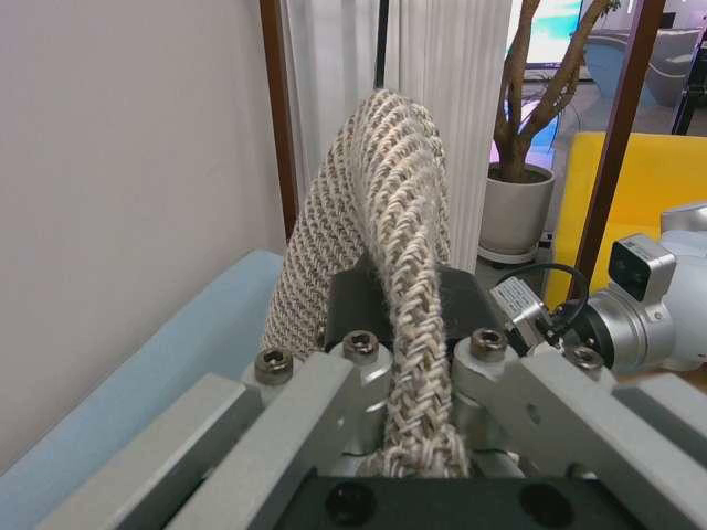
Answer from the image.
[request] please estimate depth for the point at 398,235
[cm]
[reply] The point at 398,235 sits about 15.4 cm away.
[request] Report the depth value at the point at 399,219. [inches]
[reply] It's 6.3 in away.
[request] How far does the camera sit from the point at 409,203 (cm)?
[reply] About 16.3 cm.
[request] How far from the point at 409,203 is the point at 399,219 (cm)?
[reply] ~0.8 cm
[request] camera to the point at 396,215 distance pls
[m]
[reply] The camera is 0.160 m from the point at 396,215.
